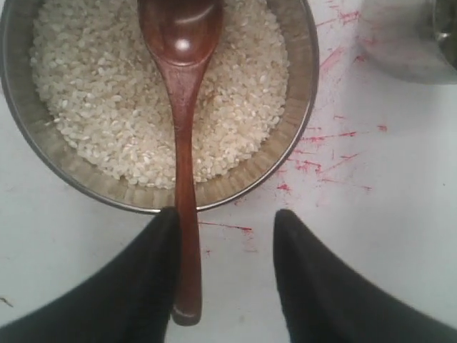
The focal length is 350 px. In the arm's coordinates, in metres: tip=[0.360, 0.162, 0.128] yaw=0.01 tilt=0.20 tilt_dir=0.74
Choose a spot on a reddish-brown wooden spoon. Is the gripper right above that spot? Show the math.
Reddish-brown wooden spoon: pixel (184, 142)
Going straight down, the gripper lands at: (204, 181)
Error right in the image ≈ -0.012 m
Error up in the image ≈ 0.024 m
Image right, in the arm's axes = (cos(yaw), sin(yaw)) = (cos(0.01), sin(0.01)) = (1.000, 0.010)
Image up, in the arm's axes = (-sin(yaw), cos(yaw)) = (-0.010, 1.000)
Move = error right × image right + error up × image up = -0.012 × (1.000, 0.010) + 0.024 × (-0.010, 1.000) = (-0.012, 0.024) m
Target = tip + move = (0.360, 0.162) + (-0.012, 0.024) = (0.348, 0.186) m
Distance to move = √((-0.012)² + 0.024²) = 0.027 m
Lined up (within 0.02 m)? 0.027 ≥ 0.02, so no
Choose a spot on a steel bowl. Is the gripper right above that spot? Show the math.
Steel bowl: pixel (283, 136)
Going straight down, the gripper lands at: (204, 181)
Error right in the image ≈ 0.039 m
Error up in the image ≈ 0.028 m
Image right, in the arm's axes = (cos(yaw), sin(yaw)) = (cos(0.01), sin(0.01)) = (1.000, 0.010)
Image up, in the arm's axes = (-sin(yaw), cos(yaw)) = (-0.010, 1.000)
Move = error right × image right + error up × image up = 0.039 × (1.000, 0.010) + 0.028 × (-0.010, 1.000) = (0.039, 0.028) m
Target = tip + move = (0.360, 0.162) + (0.039, 0.028) = (0.399, 0.190) m
Distance to move = √(0.039² + 0.028²) = 0.048 m
Lined up (within 0.02 m)? 0.048 ≥ 0.02, so no
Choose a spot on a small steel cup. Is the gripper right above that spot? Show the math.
Small steel cup: pixel (407, 43)
Going straight down, the gripper lands at: (204, 181)
Error right in the image ≈ 0.104 m
Error up in the image ≈ 0.076 m
Image right, in the arm's axes = (cos(yaw), sin(yaw)) = (cos(0.01), sin(0.01)) = (1.000, 0.010)
Image up, in the arm's axes = (-sin(yaw), cos(yaw)) = (-0.010, 1.000)
Move = error right × image right + error up × image up = 0.104 × (1.000, 0.010) + 0.076 × (-0.010, 1.000) = (0.103, 0.077) m
Target = tip + move = (0.360, 0.162) + (0.103, 0.077) = (0.463, 0.239) m
Distance to move = √(0.103² + 0.077²) = 0.129 m
Lined up (within 0.02 m)? 0.129 ≥ 0.02, so no
